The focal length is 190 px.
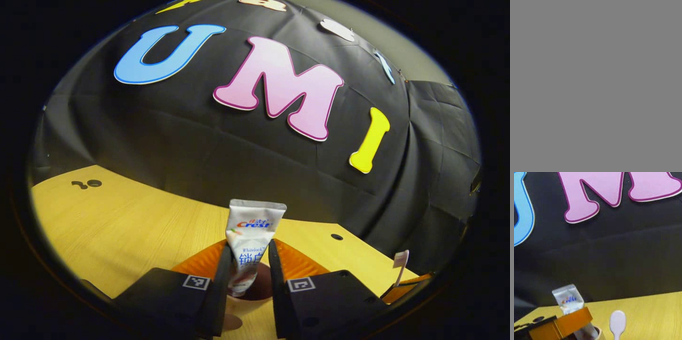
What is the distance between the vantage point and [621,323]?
0.479 ft

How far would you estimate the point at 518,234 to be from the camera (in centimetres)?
62.6

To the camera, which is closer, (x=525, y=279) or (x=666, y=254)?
(x=666, y=254)

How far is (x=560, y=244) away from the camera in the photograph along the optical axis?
1.942 ft

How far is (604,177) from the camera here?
47.5cm

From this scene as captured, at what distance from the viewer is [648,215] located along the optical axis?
18.44 inches

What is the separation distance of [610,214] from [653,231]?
0.130m

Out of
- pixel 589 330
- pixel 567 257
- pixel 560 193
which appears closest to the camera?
pixel 589 330

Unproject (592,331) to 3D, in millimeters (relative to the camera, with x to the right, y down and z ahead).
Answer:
(-9, 125, 248)

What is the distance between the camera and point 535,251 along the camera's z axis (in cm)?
63.7

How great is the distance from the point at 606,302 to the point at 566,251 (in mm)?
237

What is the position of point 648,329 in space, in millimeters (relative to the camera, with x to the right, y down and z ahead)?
(107, 175, 347)

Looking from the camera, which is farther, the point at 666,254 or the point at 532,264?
the point at 532,264

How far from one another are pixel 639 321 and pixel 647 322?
2.3cm

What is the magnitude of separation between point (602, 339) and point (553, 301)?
1.678 ft

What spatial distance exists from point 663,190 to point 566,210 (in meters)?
0.289

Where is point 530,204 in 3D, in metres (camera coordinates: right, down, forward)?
(-0.231, -0.210, 0.577)

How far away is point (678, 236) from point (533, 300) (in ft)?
2.079

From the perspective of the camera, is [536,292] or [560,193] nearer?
[560,193]

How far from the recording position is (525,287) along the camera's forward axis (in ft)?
2.390

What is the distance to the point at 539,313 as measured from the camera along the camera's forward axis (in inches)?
25.77

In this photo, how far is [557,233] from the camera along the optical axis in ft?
1.906

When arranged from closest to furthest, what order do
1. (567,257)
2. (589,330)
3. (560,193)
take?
1. (589,330)
2. (560,193)
3. (567,257)
